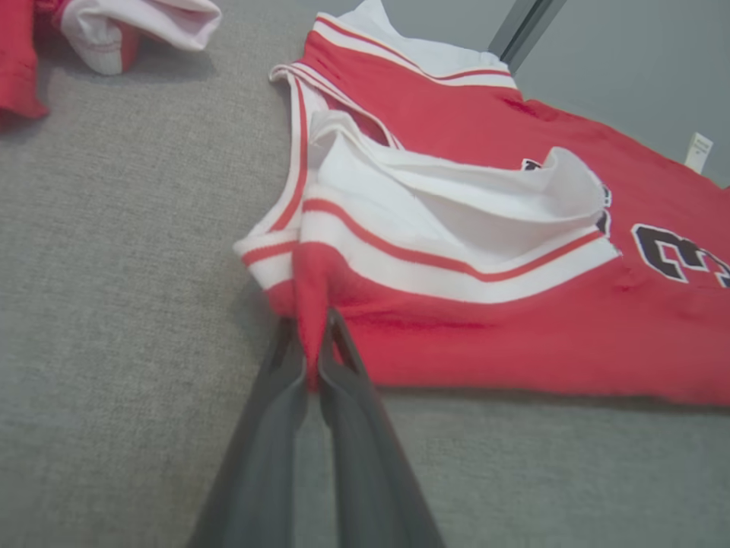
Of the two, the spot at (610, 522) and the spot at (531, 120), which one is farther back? the spot at (531, 120)
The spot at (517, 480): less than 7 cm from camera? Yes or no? no
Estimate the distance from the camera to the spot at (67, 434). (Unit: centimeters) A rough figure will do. 9 cm
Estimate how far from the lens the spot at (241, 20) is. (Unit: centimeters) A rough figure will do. 23 cm
